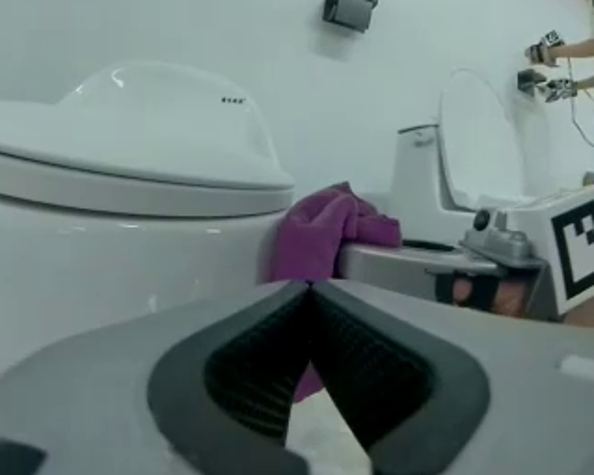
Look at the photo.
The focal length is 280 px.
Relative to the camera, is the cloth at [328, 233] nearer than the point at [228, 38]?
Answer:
yes
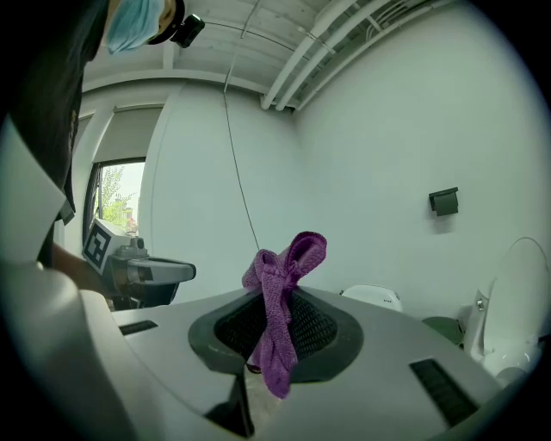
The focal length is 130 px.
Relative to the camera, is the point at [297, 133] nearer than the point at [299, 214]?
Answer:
no
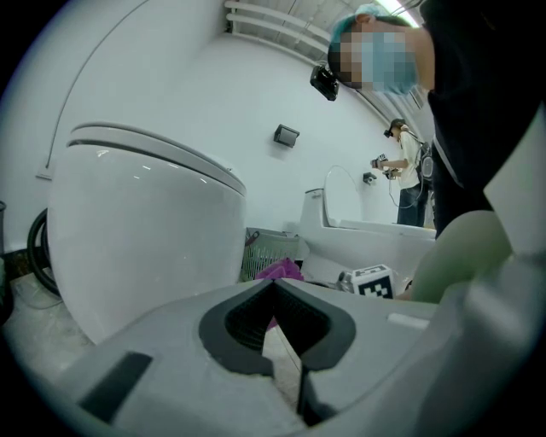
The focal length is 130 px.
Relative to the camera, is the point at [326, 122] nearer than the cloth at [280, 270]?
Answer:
no
